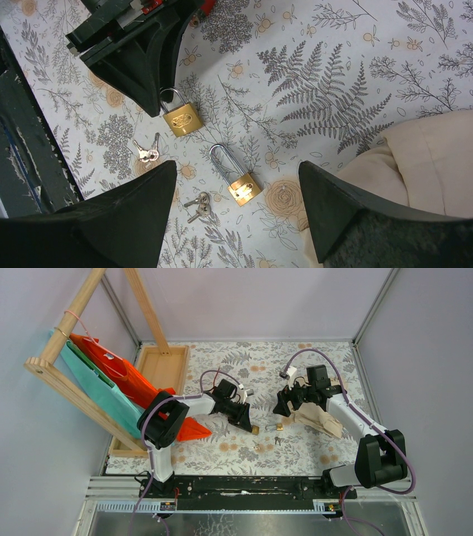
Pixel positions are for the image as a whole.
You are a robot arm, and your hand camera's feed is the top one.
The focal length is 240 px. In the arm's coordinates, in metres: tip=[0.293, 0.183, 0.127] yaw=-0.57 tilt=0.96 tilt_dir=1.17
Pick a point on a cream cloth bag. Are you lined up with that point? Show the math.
Cream cloth bag: pixel (429, 162)
Spot straight below the gripper: (265, 160)
Offset right in the image ~ 0.138 m
Offset up in the image ~ -0.001 m
Image right, in the arm's axes = (cos(yaw), sin(yaw)) = (cos(-0.57), sin(-0.57)) = (0.842, -0.540)
Image up, in the arm's axes = (-sin(yaw), cos(yaw)) = (0.540, 0.842)
Move = offset right * image right + offset up * image up = 0.138 * (0.842, -0.540) + (-0.001) * (0.540, 0.842) = (0.116, -0.075) m
Goal = tip + move = (0.293, 0.183) + (0.116, -0.075) = (0.409, 0.108) m
Length of the move = sqrt(0.116**2 + (-0.075)**2) = 0.138 m
Lined up (within 0.02 m)? 0.138 >= 0.02, so no
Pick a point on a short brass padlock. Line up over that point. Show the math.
Short brass padlock: pixel (182, 118)
Spot straight below the gripper: (265, 160)
Offset right in the image ~ -0.094 m
Offset up in the image ~ 0.048 m
Image right, in the arm's axes = (cos(yaw), sin(yaw)) = (cos(-0.57), sin(-0.57)) = (0.842, -0.540)
Image up, in the arm's axes = (-sin(yaw), cos(yaw)) = (0.540, 0.842)
Move = offset right * image right + offset up * image up = -0.094 * (0.842, -0.540) + 0.048 * (0.540, 0.842) = (-0.053, 0.091) m
Goal = tip + move = (0.293, 0.183) + (-0.053, 0.091) = (0.240, 0.274) m
Length of the move = sqrt((-0.053)**2 + 0.091**2) = 0.105 m
Lined up before the move (within 0.02 m)? 0.105 >= 0.02, so no
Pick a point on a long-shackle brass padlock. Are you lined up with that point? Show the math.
Long-shackle brass padlock: pixel (244, 188)
Spot straight below the gripper: (265, 160)
Offset right in the image ~ -0.022 m
Offset up in the image ~ -0.031 m
Image right, in the arm's axes = (cos(yaw), sin(yaw)) = (cos(-0.57), sin(-0.57)) = (0.842, -0.540)
Image up, in the arm's axes = (-sin(yaw), cos(yaw)) = (0.540, 0.842)
Move = offset right * image right + offset up * image up = -0.022 * (0.842, -0.540) + (-0.031) * (0.540, 0.842) = (-0.035, -0.014) m
Goal = tip + move = (0.293, 0.183) + (-0.035, -0.014) = (0.258, 0.169) m
Length of the move = sqrt((-0.035)**2 + (-0.014)**2) = 0.038 m
Lined up (within 0.02 m)? 0.038 >= 0.02, so no
